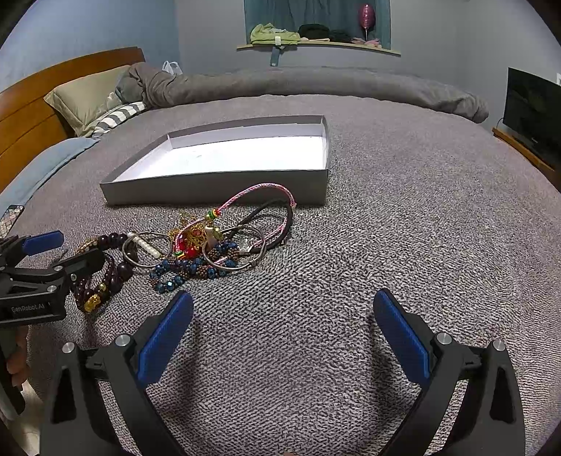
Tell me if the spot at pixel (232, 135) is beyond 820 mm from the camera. no
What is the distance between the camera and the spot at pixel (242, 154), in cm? About 30 cm.
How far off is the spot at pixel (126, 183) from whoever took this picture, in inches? 8 in from the camera.
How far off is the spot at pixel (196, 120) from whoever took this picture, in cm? That's 54 cm.
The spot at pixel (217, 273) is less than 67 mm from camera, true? no
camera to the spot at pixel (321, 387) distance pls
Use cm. About 9 cm from the camera.
